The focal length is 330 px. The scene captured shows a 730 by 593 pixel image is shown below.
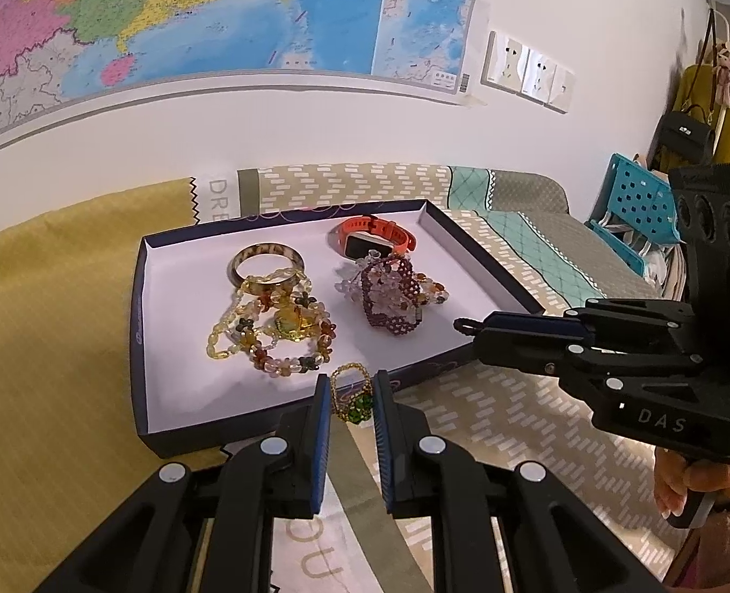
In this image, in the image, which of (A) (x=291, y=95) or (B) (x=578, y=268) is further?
(B) (x=578, y=268)

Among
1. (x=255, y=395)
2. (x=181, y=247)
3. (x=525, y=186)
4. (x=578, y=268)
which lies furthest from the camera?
(x=525, y=186)

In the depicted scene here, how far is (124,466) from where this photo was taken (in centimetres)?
13.0

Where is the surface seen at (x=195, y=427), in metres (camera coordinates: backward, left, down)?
(-0.134, 0.081, 0.063)

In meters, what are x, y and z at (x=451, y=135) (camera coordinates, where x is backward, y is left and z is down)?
(-0.426, -0.127, -0.232)

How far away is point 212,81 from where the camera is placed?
0.253 m

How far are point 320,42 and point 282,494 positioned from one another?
0.379 m

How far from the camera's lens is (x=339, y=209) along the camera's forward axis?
1.037 feet

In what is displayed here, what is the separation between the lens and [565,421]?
0.203 metres

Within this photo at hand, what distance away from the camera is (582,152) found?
0.586m

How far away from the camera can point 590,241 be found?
447mm

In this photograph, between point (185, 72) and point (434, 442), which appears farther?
point (185, 72)

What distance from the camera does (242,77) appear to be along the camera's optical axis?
265mm

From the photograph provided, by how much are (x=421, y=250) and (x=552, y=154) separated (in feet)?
1.494

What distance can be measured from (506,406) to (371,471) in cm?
10.8

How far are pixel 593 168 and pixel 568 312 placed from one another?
76.9 centimetres

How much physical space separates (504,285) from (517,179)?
0.337 meters

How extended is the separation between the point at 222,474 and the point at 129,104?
1.129 ft

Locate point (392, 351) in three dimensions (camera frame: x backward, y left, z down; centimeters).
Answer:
(-23.0, -1.9, 3.8)

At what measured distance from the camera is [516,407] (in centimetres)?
20.9

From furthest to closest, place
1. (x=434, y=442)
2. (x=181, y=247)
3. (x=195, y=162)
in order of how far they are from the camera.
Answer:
1. (x=195, y=162)
2. (x=181, y=247)
3. (x=434, y=442)

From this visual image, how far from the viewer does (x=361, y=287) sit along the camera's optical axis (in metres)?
0.256

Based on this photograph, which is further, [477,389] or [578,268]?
[578,268]
